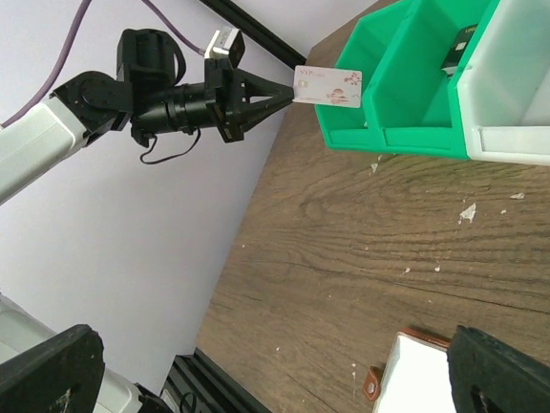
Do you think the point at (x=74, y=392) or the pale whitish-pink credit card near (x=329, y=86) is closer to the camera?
point at (x=74, y=392)
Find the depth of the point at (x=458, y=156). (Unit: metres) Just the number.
0.34
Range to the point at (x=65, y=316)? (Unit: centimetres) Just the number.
66
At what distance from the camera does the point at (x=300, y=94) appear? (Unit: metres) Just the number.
0.47
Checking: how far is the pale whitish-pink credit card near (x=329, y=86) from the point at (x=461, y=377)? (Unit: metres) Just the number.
0.43
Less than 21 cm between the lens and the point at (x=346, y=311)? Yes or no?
No
